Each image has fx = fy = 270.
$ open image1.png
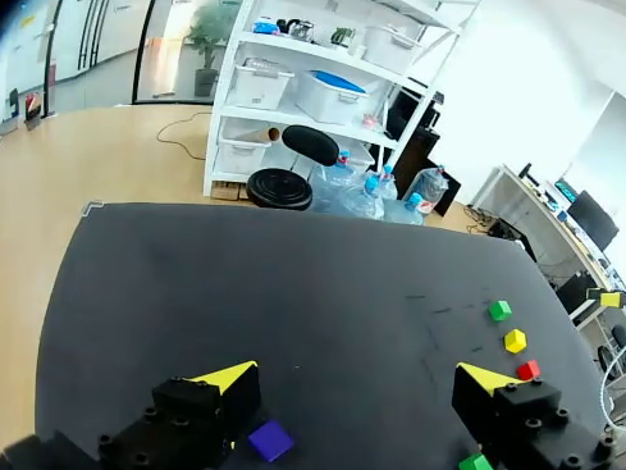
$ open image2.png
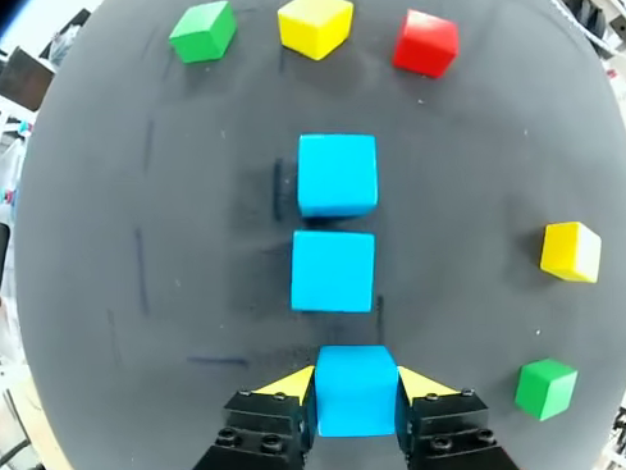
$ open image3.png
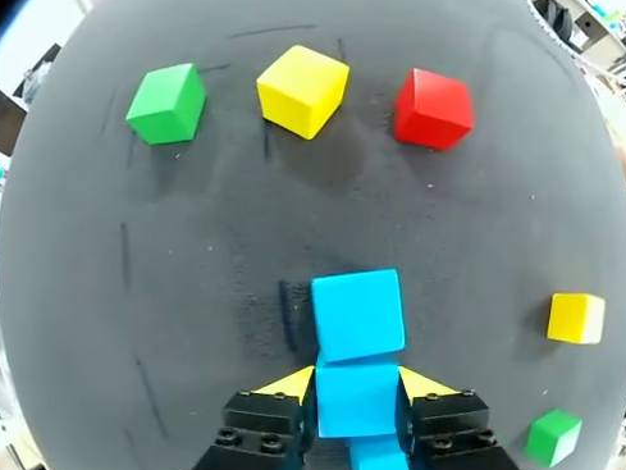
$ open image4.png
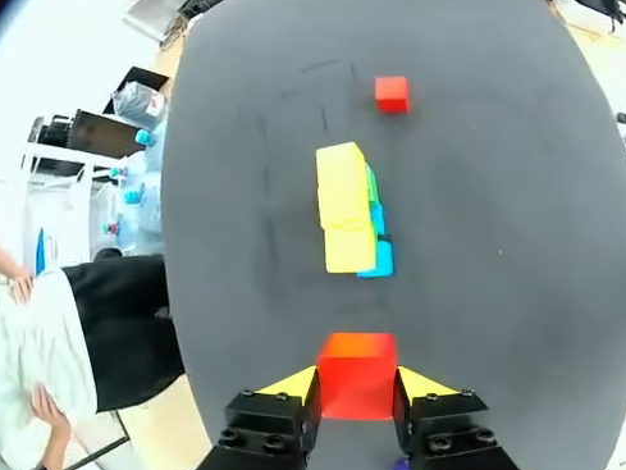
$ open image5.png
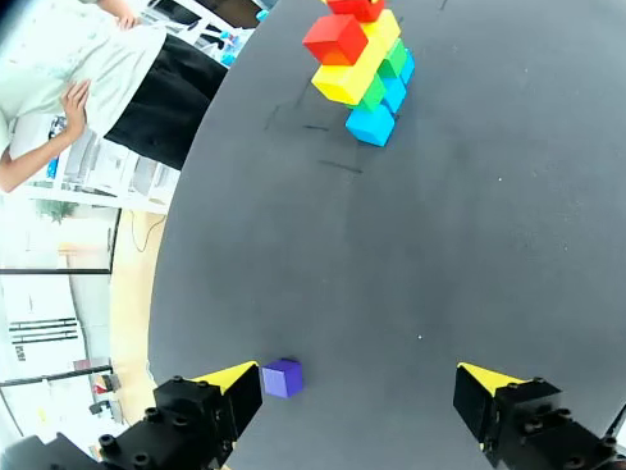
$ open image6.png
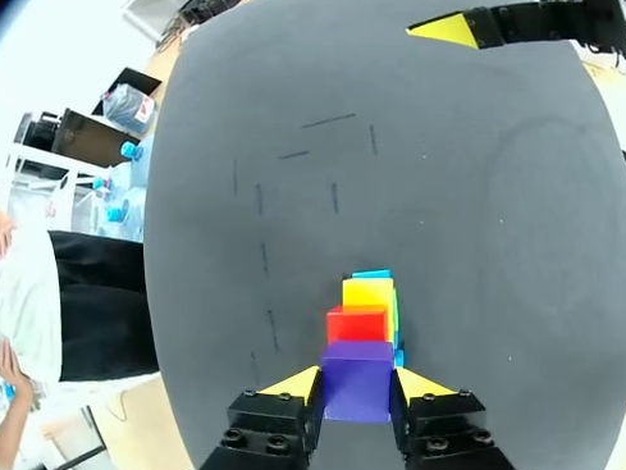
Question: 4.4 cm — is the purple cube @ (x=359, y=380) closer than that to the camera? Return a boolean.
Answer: false

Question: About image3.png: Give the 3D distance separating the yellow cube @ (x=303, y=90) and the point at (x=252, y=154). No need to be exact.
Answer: 4 cm

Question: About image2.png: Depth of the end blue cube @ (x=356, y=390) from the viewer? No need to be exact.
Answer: 8 cm

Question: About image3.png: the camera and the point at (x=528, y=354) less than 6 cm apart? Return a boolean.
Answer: false

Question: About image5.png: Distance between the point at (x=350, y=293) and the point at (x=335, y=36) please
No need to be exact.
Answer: 21 cm

